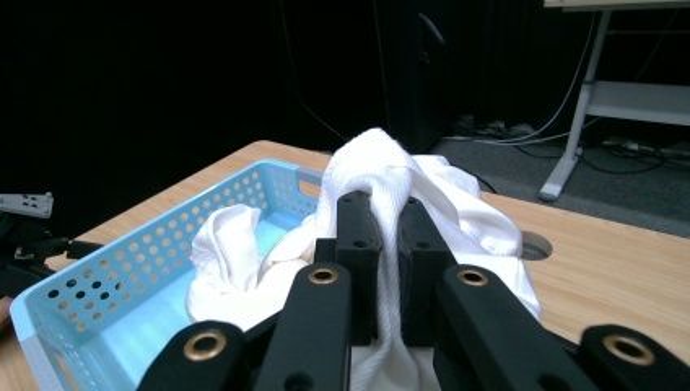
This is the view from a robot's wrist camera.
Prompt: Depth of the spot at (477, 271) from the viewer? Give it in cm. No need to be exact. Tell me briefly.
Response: Roughly 7 cm from the viewpoint.

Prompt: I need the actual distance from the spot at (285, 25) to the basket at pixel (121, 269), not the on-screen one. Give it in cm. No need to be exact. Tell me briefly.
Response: Best guess: 130 cm.

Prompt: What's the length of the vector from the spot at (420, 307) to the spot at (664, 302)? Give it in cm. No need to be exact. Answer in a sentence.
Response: The distance is about 36 cm.

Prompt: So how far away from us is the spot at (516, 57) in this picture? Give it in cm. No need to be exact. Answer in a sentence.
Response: It's about 173 cm away.

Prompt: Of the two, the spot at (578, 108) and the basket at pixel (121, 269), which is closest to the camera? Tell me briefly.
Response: Looks like the basket at pixel (121, 269).

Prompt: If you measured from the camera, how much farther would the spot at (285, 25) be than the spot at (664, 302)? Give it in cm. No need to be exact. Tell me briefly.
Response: Close to 110 cm.

